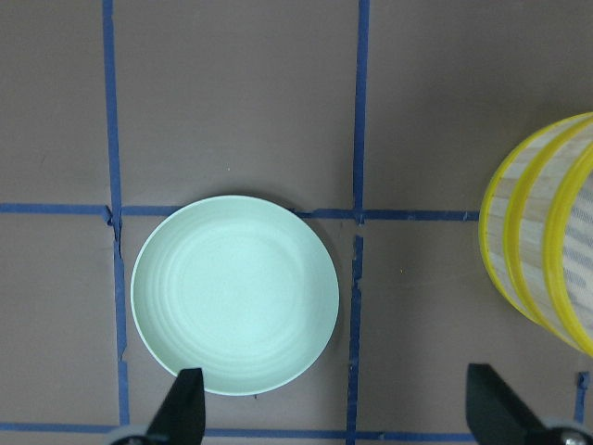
Moving straight along its axis, the tool tip reaches the level of the pale green plate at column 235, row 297 after 27.7 centimetres.
The side-to-side move that centers the gripper on the pale green plate is 8.0 centimetres to the left.
